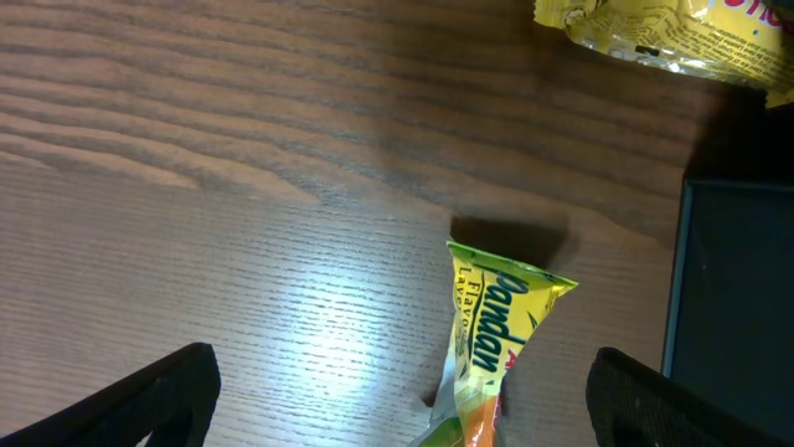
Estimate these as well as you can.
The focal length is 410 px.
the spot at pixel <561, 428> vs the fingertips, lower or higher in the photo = lower
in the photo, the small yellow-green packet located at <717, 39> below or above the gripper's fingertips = above
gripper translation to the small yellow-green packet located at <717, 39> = 0.12 m right, 0.07 m up, 0.09 m forward
